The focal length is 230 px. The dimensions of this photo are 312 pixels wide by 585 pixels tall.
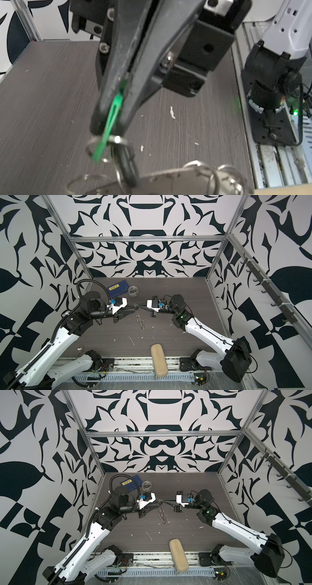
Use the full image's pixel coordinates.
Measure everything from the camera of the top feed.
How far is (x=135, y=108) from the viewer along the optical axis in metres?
0.08

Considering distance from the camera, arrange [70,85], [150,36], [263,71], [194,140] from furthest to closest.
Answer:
1. [70,85]
2. [194,140]
3. [263,71]
4. [150,36]

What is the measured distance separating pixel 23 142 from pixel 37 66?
28.7 cm

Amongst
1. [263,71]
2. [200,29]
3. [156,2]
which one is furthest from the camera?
[263,71]

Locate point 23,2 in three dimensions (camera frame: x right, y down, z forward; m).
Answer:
(-0.493, -0.330, 0.762)

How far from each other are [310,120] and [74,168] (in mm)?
492

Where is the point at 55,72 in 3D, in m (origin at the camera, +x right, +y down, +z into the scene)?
(-0.322, -0.076, 0.685)

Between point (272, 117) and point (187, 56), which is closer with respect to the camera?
point (187, 56)

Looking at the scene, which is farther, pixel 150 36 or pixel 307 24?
pixel 307 24

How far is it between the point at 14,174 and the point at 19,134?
10.2 centimetres

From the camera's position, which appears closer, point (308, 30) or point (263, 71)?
point (308, 30)

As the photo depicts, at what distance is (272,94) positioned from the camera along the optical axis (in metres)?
0.50

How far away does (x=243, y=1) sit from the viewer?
133 millimetres

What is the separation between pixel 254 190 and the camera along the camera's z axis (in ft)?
1.35

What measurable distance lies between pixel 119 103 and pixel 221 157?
1.447 ft

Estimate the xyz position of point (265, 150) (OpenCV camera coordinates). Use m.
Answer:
(0.205, 0.093, 0.489)

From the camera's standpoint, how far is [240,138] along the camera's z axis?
0.51m

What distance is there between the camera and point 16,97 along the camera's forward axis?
62.9 cm

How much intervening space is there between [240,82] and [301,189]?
0.26 m

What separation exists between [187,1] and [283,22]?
37.4 cm

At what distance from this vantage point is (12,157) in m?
0.50

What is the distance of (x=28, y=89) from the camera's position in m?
0.65

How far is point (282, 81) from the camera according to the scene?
1.477 ft
